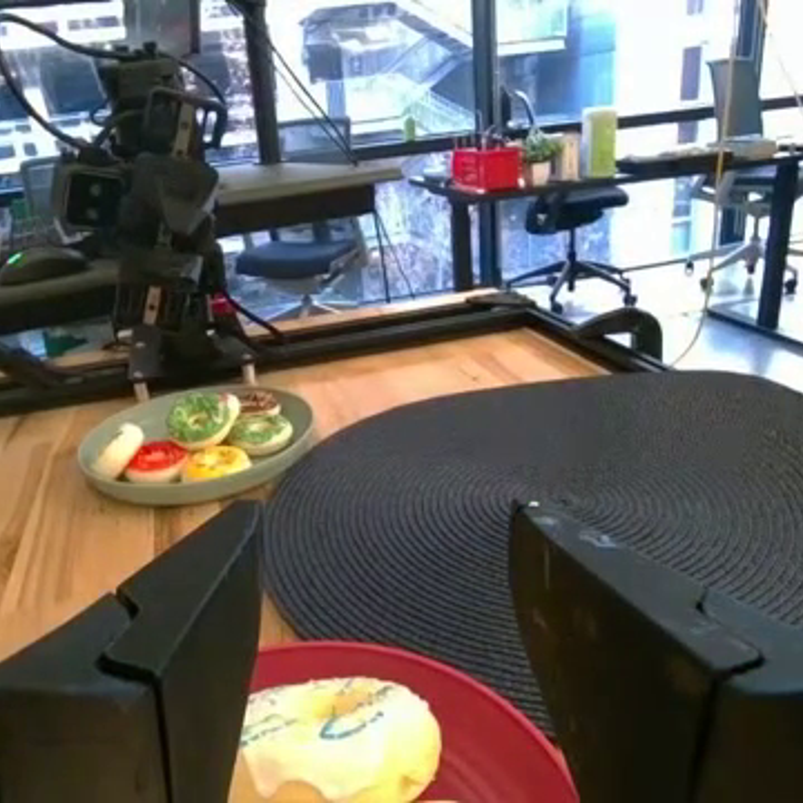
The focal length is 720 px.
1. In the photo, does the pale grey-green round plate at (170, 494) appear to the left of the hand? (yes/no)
Yes.
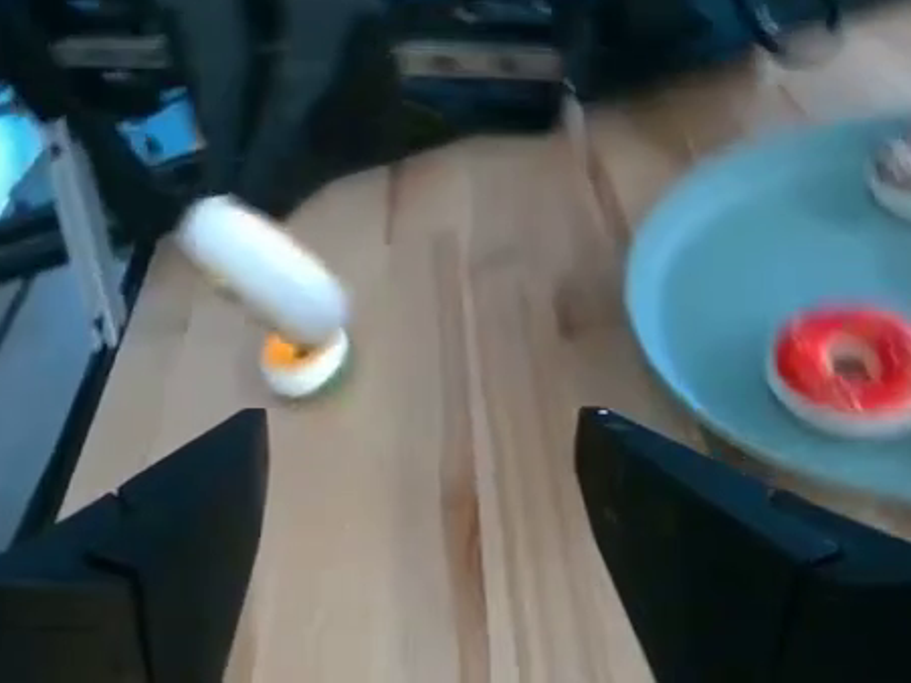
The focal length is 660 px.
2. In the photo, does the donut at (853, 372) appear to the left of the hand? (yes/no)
No.
